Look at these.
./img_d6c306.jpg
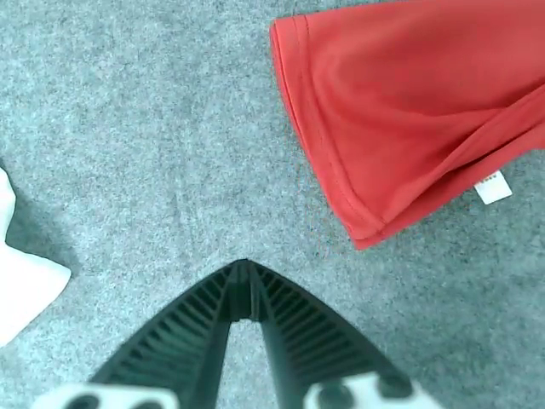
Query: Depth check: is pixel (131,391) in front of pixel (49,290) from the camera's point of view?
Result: Yes.
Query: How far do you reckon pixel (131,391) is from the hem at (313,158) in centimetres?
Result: 18.6 centimetres.
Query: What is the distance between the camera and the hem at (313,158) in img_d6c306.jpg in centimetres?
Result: 23.9 centimetres.
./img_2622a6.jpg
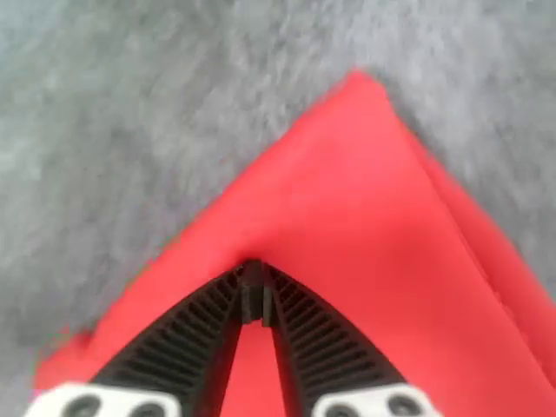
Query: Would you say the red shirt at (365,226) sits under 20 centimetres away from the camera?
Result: Yes.
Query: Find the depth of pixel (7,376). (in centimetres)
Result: 15.7 centimetres.
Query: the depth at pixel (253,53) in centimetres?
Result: 11.6 centimetres.
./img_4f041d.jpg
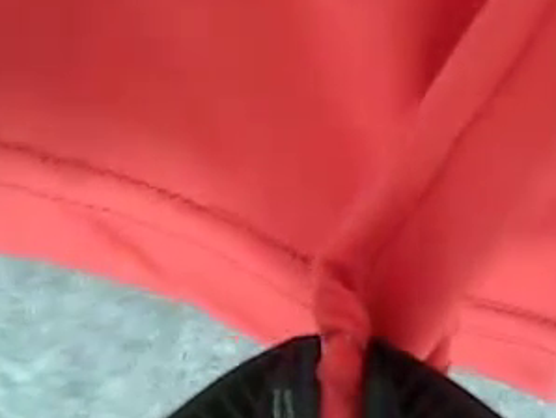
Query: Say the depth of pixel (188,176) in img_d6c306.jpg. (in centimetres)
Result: 25.2 centimetres.
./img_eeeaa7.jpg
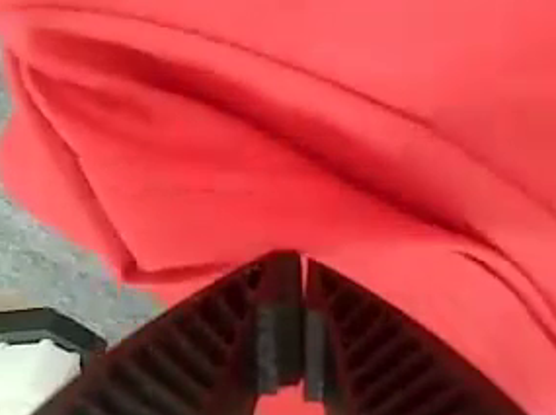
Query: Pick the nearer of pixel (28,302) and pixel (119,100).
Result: Pixel (119,100).
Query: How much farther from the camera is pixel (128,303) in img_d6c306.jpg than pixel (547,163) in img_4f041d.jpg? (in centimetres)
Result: 12.0 centimetres.
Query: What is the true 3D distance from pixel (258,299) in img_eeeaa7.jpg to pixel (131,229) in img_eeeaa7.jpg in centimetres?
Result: 5.8 centimetres.
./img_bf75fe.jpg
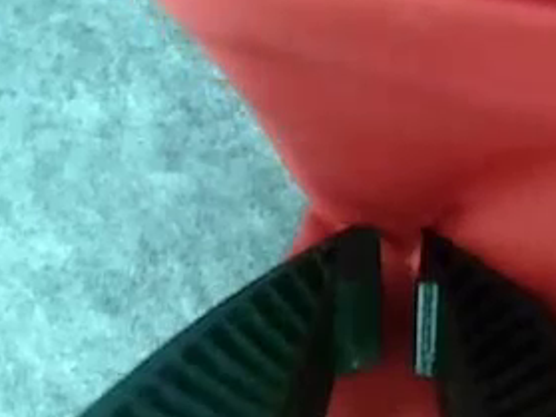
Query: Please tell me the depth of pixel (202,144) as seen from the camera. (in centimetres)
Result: 15.4 centimetres.
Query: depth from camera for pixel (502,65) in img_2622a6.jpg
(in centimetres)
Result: 11.8 centimetres.
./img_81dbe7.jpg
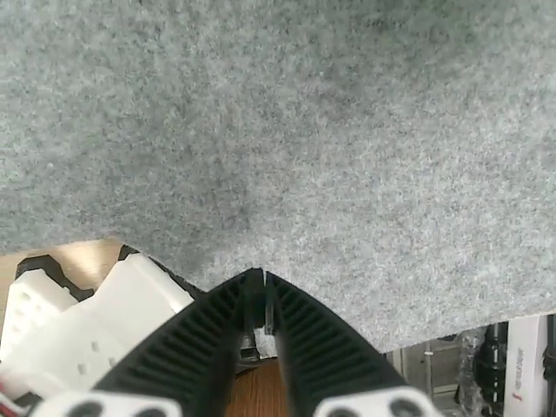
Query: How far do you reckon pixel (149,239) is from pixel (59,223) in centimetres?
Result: 4.5 centimetres.
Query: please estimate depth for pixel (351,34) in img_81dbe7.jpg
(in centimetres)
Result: 17.5 centimetres.
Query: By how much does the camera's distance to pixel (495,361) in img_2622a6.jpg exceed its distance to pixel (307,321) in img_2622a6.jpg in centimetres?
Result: 4.1 centimetres.
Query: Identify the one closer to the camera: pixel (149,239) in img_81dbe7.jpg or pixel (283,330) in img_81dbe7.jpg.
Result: Pixel (283,330) in img_81dbe7.jpg.
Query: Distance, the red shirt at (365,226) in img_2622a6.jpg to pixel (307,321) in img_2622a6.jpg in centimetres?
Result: 4.0 centimetres.
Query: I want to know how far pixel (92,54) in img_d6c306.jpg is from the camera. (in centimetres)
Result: 25.0 centimetres.
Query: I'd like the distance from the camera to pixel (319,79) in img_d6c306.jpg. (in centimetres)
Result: 23.2 centimetres.
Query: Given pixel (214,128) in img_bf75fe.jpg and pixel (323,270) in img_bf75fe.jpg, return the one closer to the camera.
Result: Pixel (323,270) in img_bf75fe.jpg.
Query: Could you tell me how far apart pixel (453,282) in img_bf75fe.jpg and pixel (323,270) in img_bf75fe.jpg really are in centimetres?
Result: 1.7 centimetres.
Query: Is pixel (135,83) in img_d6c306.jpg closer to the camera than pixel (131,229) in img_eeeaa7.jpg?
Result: No.
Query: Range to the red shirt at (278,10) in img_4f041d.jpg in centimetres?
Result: 13.9 centimetres.
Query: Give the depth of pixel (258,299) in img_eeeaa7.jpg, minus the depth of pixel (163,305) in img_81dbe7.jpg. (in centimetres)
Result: -7.4 centimetres.
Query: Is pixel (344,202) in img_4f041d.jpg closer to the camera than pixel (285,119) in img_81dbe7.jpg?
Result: Yes.
